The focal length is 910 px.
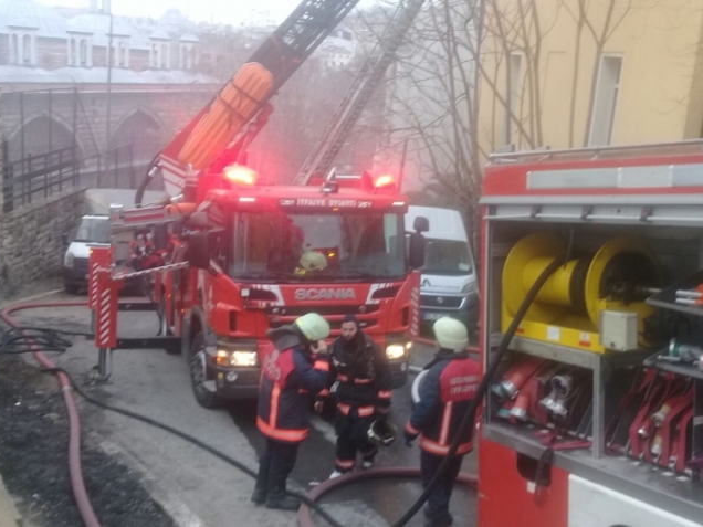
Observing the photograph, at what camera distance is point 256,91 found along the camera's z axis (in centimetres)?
1231

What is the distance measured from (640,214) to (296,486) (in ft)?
13.8

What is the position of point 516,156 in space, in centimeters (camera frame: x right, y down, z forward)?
(94, -61, 516)

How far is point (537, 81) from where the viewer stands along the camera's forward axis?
522 inches

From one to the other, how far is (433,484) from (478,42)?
30.4 feet

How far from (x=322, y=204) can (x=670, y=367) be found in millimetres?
4853

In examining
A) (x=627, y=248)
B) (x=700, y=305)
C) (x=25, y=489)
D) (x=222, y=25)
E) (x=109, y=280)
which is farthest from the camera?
(x=222, y=25)

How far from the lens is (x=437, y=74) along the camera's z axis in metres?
14.5

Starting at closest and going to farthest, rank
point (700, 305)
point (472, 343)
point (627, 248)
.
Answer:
point (700, 305) < point (627, 248) < point (472, 343)

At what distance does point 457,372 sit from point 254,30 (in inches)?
1379

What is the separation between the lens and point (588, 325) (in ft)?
16.8

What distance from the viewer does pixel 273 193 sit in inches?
343

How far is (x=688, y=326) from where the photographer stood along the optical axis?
504cm

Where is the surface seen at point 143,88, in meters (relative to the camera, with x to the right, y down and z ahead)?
(-8.69, -7.29, 38.54)

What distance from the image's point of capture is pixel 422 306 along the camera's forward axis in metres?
13.5

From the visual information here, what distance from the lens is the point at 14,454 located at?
736 cm

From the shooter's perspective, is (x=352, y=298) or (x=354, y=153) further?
(x=354, y=153)

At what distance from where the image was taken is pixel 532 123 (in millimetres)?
13549

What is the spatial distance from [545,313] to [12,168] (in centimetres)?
1804

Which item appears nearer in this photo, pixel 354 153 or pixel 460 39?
pixel 460 39

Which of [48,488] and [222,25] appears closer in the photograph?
[48,488]

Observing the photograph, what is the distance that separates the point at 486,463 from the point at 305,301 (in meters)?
3.40

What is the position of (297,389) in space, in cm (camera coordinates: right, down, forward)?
(-38, 90, 652)
